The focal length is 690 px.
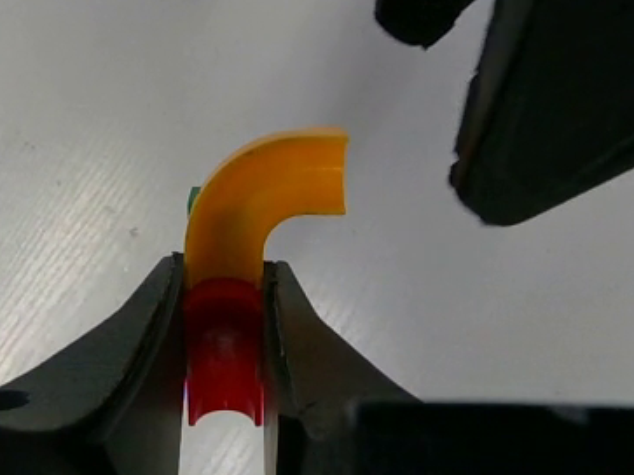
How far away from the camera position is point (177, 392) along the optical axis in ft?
0.26

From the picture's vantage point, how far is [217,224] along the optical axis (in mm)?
134

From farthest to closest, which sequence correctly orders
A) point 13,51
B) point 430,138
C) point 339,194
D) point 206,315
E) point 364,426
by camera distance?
point 430,138 > point 13,51 > point 339,194 > point 206,315 > point 364,426

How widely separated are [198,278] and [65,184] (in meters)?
0.17

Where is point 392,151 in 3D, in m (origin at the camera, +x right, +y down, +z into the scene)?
(0.032, -0.038, 0.302)

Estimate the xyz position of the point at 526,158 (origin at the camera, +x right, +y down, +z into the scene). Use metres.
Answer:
(0.026, -0.010, 0.086)

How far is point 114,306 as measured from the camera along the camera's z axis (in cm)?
29.6

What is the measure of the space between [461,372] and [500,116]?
258 millimetres

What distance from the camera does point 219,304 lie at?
113 mm

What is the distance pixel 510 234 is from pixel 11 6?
0.24m

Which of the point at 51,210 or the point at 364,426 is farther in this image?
the point at 51,210

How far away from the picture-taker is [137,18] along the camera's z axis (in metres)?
0.28

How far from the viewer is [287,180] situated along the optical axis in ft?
0.43

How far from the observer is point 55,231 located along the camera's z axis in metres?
0.29

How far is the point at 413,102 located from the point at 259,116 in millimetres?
67

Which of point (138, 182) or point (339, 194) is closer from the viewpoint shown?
point (339, 194)

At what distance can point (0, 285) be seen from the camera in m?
0.29

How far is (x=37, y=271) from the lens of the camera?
0.947 ft

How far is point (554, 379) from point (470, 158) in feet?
0.88

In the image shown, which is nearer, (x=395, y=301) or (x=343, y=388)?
(x=343, y=388)

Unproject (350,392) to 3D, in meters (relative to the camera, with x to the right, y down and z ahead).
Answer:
(0.004, 0.018, 0.081)

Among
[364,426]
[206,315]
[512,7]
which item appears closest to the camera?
[364,426]

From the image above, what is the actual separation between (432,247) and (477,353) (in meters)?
0.05
